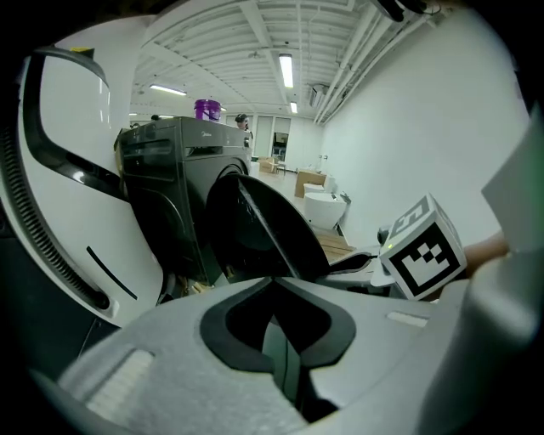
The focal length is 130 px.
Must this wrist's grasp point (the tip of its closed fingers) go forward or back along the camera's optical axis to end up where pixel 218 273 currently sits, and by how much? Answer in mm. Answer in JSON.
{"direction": "forward", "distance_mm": 617}

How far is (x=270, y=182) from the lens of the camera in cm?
394.1

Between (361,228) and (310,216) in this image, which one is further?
(310,216)

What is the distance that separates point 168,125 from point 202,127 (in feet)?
0.357

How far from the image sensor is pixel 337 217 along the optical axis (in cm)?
182.8

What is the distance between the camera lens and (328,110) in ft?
10.244

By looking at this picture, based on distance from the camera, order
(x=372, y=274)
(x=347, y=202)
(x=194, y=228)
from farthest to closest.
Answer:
(x=347, y=202)
(x=194, y=228)
(x=372, y=274)

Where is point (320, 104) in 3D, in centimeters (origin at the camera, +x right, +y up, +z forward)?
(144.8, 330.7, 294.4)

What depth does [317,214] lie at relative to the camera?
188.6 centimetres

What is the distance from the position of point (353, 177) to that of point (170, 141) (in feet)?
7.128

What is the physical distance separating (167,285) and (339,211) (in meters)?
2.025

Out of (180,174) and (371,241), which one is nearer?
(180,174)

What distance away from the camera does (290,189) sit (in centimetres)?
349.7

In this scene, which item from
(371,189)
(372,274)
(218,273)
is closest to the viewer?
(372,274)

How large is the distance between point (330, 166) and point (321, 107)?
1873mm

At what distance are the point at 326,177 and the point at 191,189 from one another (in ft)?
9.027

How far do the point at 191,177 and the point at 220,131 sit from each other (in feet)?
0.726

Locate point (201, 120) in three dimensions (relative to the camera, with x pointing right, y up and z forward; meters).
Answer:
(-0.222, 0.308, 0.327)

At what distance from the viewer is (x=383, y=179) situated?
1.042 metres

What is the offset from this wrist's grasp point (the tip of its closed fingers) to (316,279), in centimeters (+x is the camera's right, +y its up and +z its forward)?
(6.3, -4.7, 7.1)

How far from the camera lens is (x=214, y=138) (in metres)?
0.414

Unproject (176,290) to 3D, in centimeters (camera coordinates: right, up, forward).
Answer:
(-47.5, -37.5, 50.5)

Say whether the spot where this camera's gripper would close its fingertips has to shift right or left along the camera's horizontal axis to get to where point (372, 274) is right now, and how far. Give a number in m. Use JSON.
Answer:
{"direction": "right", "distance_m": 0.114}

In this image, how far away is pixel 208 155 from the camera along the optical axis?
0.418 meters

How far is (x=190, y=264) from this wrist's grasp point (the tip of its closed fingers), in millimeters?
667

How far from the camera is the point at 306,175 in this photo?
2828mm

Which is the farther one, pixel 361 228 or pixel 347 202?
pixel 347 202
